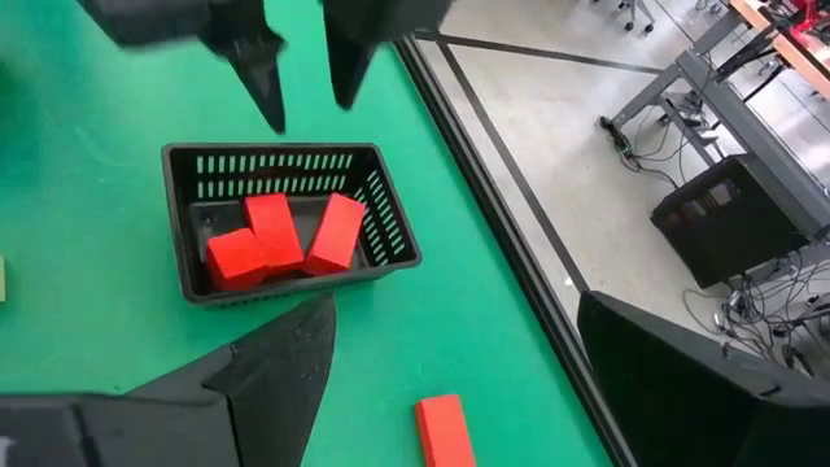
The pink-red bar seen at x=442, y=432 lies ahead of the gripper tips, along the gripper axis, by 11.6 centimetres.
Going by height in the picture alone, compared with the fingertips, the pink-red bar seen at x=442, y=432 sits lower.
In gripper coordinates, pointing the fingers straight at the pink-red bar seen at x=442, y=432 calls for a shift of 0.5 centimetres right and 16.0 centimetres down.
